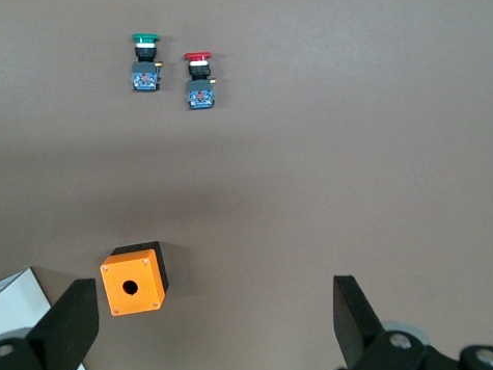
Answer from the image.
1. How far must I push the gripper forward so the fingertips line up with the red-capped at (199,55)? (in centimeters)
About 41.0 cm.
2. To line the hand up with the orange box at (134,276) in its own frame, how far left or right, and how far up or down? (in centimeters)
13.8 cm left and 18.3 cm down.
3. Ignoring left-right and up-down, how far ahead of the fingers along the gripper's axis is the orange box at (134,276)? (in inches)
About 15.2 in.
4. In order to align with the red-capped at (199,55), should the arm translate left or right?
Left.
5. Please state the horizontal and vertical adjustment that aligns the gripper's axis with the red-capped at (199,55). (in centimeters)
4.4 cm left and 12.7 cm up.
